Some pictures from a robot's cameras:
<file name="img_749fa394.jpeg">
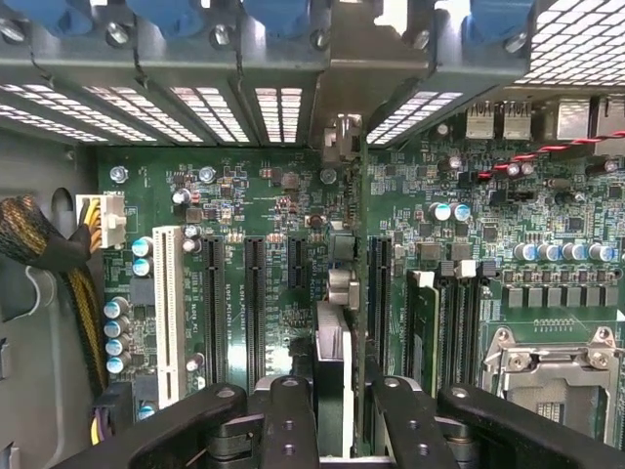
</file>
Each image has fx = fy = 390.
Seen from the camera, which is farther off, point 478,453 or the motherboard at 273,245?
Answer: The motherboard at 273,245
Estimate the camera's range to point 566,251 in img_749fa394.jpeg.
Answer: 19.4 cm
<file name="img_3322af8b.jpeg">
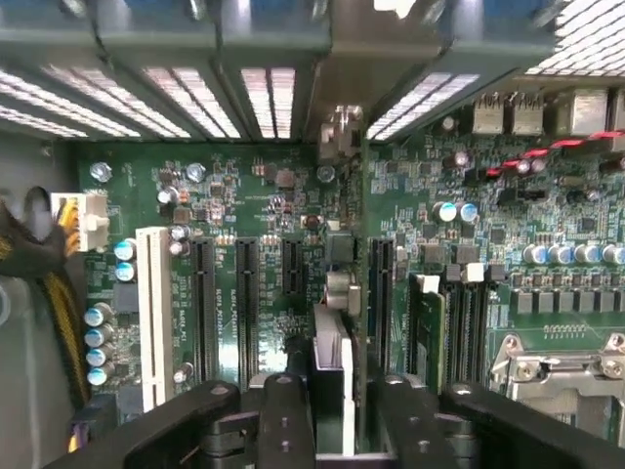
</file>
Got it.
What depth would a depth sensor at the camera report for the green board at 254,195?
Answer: 17.5 cm
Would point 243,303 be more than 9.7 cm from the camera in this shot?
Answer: Yes
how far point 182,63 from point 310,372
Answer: 9.2 cm
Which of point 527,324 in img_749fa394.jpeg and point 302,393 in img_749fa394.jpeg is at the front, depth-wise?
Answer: Point 302,393 in img_749fa394.jpeg
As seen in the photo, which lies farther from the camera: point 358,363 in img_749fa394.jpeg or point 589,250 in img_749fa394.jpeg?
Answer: Point 589,250 in img_749fa394.jpeg
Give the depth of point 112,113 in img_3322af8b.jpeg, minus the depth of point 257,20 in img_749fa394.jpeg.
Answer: 4.8 cm
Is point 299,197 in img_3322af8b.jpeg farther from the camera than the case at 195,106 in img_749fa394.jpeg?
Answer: Yes
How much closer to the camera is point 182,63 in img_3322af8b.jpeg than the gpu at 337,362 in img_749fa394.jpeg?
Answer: 4.3 cm
